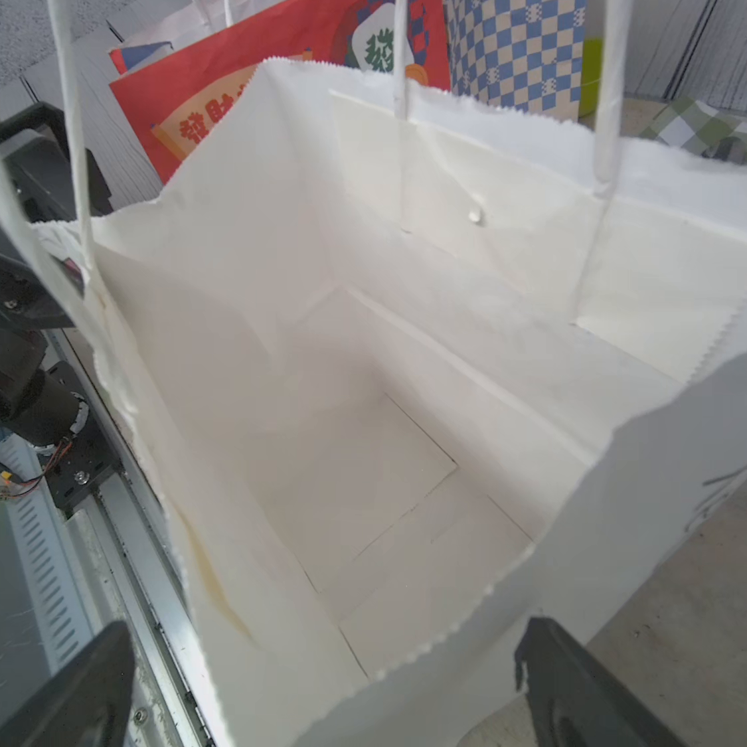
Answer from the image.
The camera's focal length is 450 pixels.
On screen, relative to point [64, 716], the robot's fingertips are higher.
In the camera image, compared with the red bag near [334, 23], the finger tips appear lower.
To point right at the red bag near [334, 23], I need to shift 0.2 centimeters to the left and 14.3 centimeters up.
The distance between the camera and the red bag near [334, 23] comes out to 26.3 centimeters.
